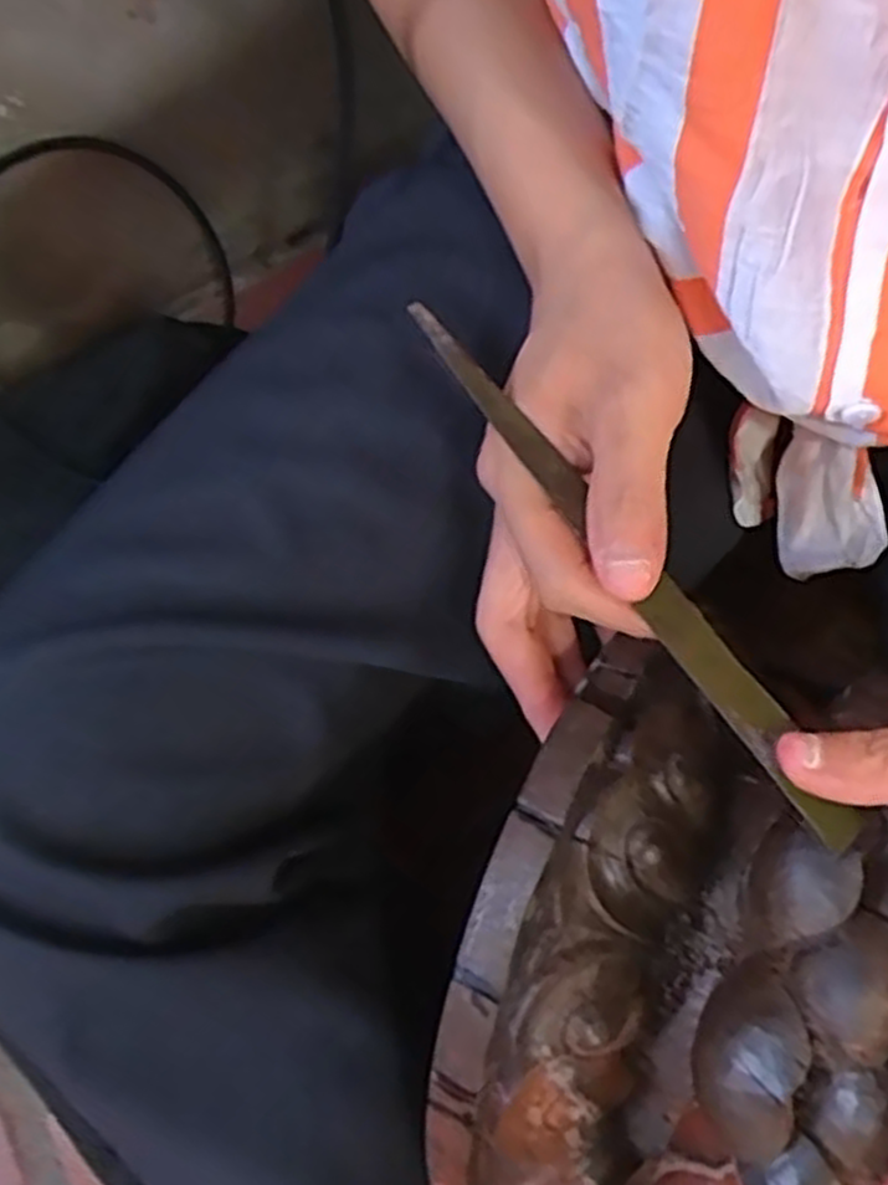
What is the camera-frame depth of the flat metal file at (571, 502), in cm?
26.1
